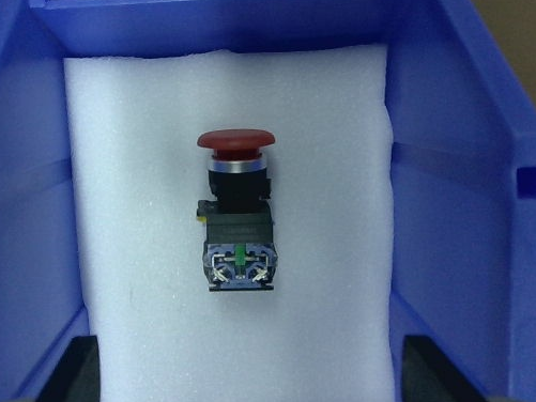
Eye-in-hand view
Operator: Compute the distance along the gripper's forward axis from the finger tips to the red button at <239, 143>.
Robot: 7.5 centimeters.
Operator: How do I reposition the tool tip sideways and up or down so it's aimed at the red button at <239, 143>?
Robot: Left 0.3 centimeters, then up 6.0 centimeters.
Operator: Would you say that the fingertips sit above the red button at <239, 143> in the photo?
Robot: No.
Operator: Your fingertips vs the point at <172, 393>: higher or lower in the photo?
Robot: Higher.
